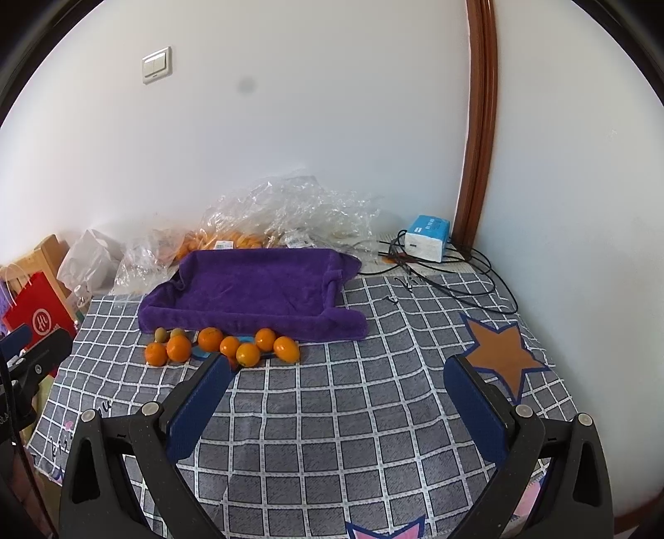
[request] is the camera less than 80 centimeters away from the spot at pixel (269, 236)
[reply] yes
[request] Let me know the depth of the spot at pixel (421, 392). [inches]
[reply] About 11.5 inches from the camera.
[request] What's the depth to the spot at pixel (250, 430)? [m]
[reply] Roughly 0.252 meters.
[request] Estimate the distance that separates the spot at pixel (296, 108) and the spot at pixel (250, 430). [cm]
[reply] 62.9 centimeters
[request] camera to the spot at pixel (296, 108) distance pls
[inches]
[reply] 19.4 inches or so.
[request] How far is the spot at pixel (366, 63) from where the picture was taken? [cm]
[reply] 43.5 centimeters.
